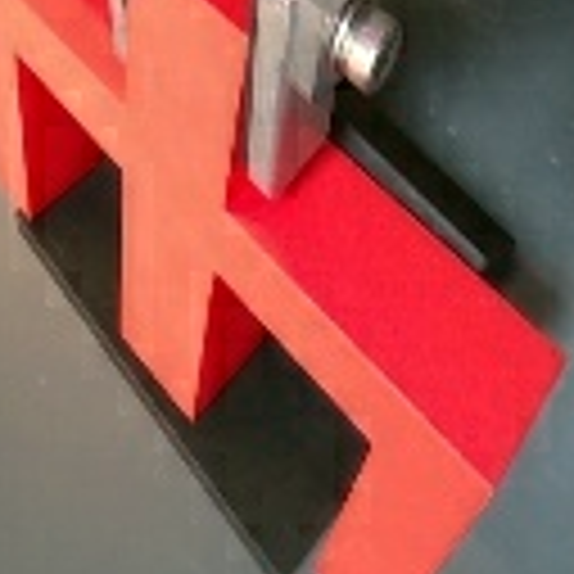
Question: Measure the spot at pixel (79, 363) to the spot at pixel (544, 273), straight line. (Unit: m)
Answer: 0.16 m

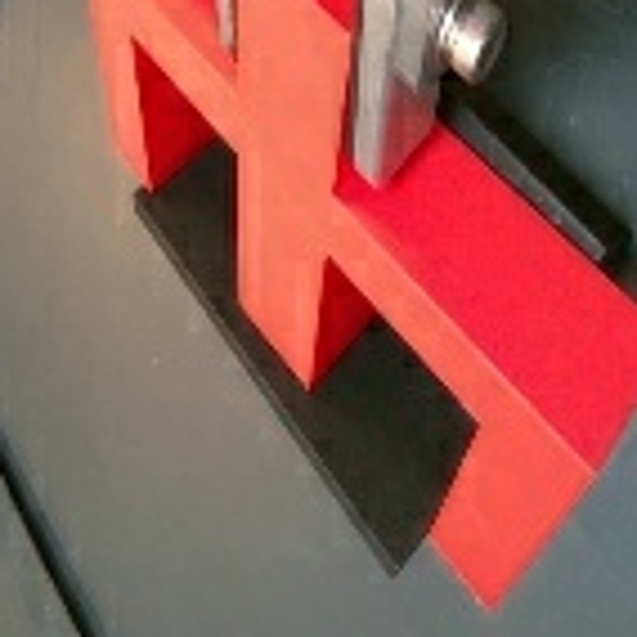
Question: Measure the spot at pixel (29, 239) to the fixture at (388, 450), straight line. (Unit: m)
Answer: 0.19 m

